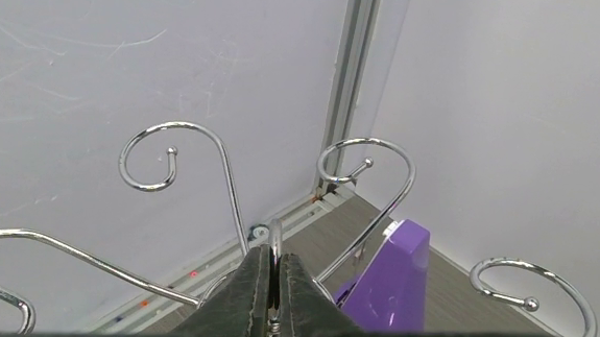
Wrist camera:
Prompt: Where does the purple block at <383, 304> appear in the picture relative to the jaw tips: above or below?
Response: Below

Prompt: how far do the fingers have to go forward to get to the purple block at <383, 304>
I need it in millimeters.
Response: 118 mm

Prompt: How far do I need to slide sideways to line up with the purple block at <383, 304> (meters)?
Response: Right: 0.096 m

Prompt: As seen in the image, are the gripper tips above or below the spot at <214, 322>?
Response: Above

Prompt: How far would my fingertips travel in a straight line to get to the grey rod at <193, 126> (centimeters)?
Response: 37.7 cm

